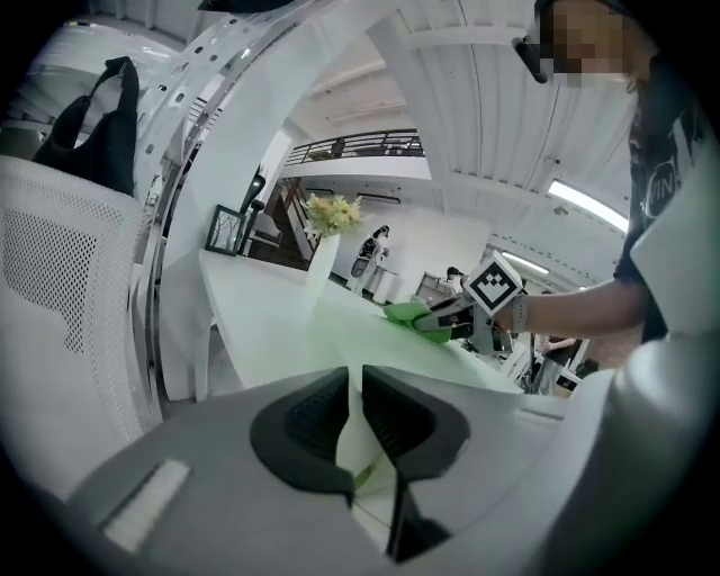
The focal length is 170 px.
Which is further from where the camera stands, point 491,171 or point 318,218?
point 491,171

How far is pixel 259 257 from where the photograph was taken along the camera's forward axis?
2.485m

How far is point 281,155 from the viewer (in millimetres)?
2095

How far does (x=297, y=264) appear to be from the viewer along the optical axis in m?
3.549

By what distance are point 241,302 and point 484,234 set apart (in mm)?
4247

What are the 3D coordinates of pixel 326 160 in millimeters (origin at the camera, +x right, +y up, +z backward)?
(-727, 3154, -3698)

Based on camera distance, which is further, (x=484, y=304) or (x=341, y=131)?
(x=341, y=131)

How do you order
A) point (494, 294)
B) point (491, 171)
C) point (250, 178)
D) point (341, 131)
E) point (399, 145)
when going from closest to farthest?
point (494, 294)
point (250, 178)
point (491, 171)
point (399, 145)
point (341, 131)

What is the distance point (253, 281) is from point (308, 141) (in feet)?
21.208

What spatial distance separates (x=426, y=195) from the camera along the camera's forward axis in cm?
331.0

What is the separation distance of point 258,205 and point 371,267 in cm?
268.4

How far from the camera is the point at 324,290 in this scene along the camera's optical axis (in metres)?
0.624

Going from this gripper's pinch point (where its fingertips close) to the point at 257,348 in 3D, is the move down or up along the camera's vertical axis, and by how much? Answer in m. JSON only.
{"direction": "down", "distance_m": 0.024}

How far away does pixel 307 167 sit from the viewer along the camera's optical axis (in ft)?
13.349

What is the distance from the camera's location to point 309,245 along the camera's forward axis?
377.2cm

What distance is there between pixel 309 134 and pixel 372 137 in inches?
105.97

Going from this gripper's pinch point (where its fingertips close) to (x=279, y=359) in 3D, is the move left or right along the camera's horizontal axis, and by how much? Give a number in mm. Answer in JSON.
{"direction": "left", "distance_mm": 99}

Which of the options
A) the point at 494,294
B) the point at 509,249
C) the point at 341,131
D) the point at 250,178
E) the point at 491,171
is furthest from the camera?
the point at 341,131

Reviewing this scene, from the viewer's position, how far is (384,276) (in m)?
3.647

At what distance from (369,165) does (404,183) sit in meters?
0.819

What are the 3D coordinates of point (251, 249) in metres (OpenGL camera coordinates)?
(-1.624, 0.557, -2.379)

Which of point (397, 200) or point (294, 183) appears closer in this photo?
point (397, 200)

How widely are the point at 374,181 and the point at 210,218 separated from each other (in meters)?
3.856

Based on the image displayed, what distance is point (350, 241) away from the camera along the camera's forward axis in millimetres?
4327

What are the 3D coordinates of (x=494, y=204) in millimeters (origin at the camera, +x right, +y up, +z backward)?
(2562, 1493, -2444)

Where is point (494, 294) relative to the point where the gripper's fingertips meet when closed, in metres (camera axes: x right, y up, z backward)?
(0.190, 0.040, -0.093)

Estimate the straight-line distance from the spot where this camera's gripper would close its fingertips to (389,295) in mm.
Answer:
3802
